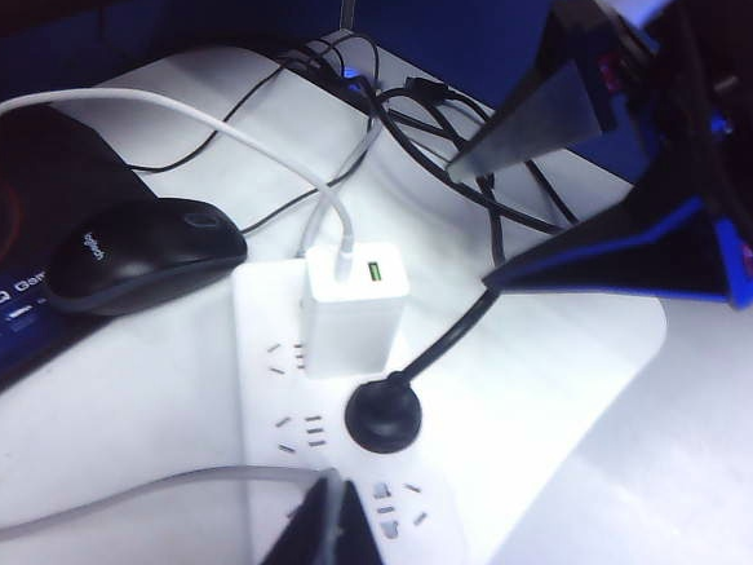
Distance between end-effector fingertips and the charger located at <353, 300>?
(A) 165 mm (B) 302 mm
Answer:
(A) 165 mm
In order to align with the socket located at <258, 332>, should the arm translate left or right?
(A) left (B) right
Answer:
(A) left
Give the depth of the socket located at <258, 332> relative to the camera.
(A) 687 mm (B) 146 mm (C) 1490 mm (D) 317 mm
Answer:
(D) 317 mm
